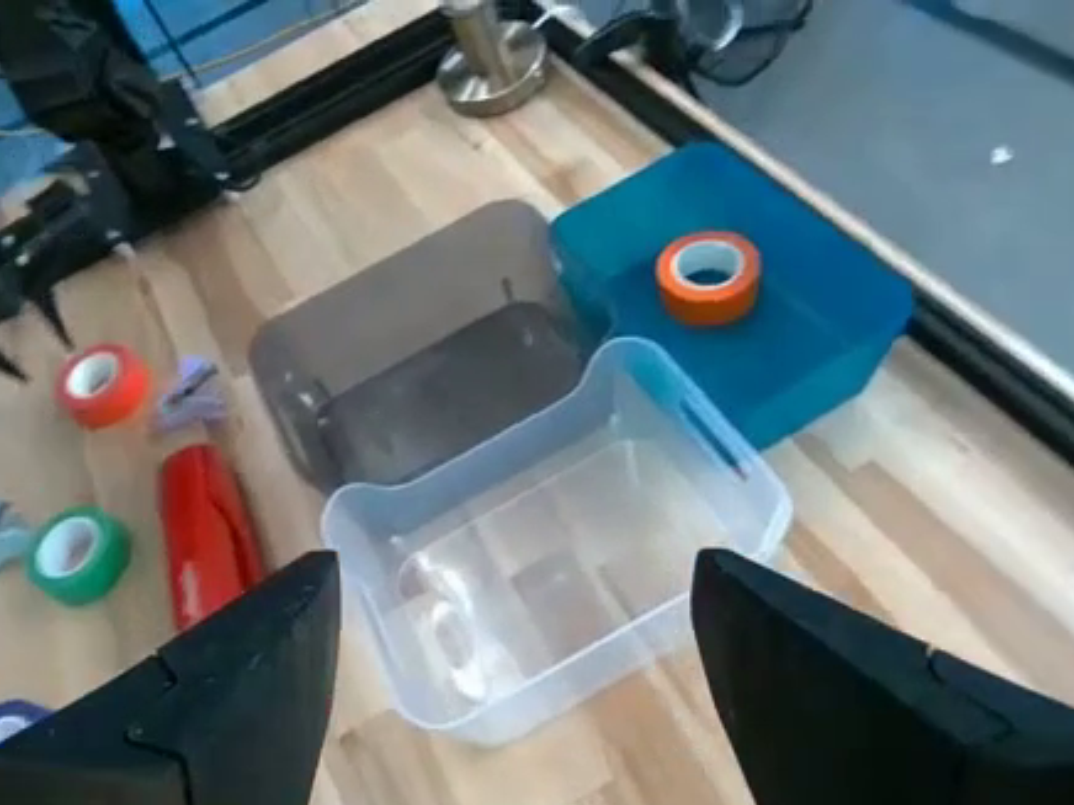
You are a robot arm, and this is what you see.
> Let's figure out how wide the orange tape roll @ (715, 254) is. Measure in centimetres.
Around 6.1 centimetres across.
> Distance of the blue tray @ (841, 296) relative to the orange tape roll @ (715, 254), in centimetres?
8.7 centimetres
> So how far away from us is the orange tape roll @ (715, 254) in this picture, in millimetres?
Looks like 511 millimetres.
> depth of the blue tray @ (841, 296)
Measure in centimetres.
Somewhere near 45.4 centimetres.
